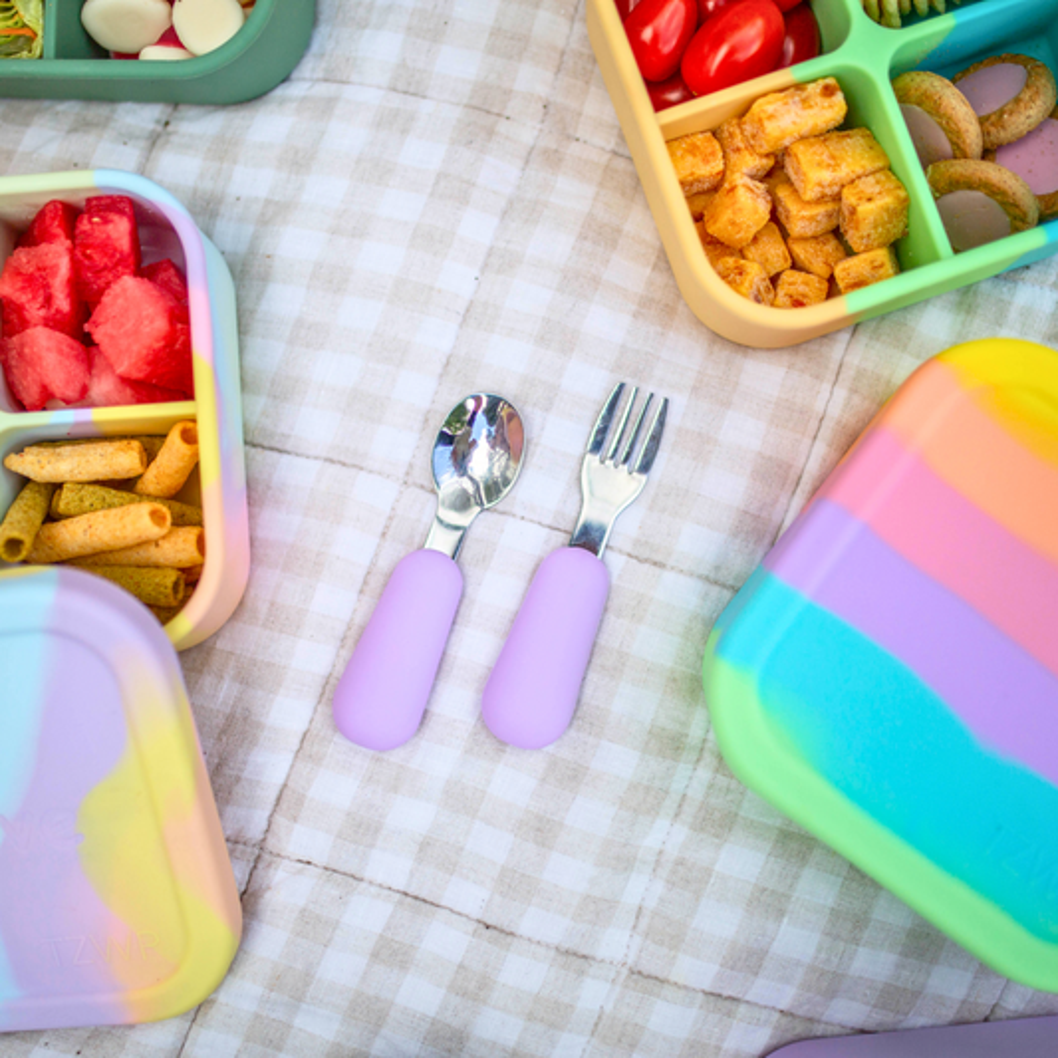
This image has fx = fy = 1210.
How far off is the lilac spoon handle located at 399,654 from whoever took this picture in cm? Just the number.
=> 41.3
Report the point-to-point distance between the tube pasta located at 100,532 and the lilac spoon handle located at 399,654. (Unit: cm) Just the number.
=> 10.7
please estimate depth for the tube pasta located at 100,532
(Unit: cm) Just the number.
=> 39.9
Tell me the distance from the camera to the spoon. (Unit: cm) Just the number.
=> 41.9
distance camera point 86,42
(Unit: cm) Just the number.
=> 47.4
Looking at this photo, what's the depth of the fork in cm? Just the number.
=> 41.8
